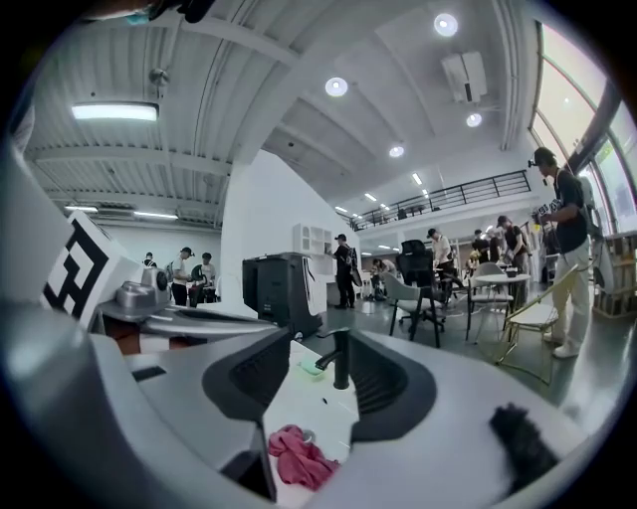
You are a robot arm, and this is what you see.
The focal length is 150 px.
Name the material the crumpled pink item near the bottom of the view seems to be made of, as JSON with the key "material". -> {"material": "fabric"}
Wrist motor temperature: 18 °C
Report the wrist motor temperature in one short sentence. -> The wrist motor temperature is 18 °C.
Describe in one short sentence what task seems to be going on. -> The gripper seems to be positioned over a white surface to handle a crumpled pink cloth.
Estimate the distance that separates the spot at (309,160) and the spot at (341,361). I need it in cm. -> about 733 cm
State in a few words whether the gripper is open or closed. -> The gripper is open.
